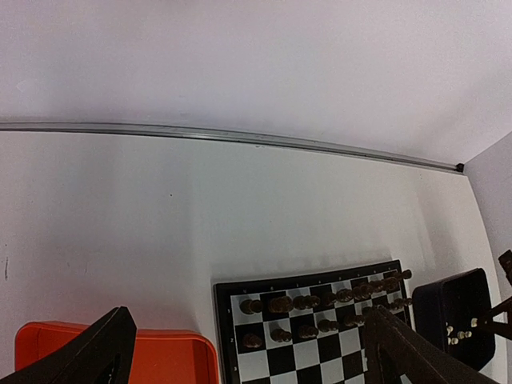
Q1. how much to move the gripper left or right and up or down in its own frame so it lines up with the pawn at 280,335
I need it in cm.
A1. Right: 3.3 cm and down: 16.0 cm.

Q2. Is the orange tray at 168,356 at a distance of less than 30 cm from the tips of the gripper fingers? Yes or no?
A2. Yes.

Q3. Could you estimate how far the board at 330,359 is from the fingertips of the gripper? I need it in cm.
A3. 24.9 cm.

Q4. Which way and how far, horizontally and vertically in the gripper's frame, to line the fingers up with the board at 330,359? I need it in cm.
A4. Right: 9.6 cm and down: 21.0 cm.

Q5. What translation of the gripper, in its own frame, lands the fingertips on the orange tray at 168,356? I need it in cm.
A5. Left: 8.2 cm, down: 16.9 cm and forward: 7.6 cm.

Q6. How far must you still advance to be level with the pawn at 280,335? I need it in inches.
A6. 4.0 in.

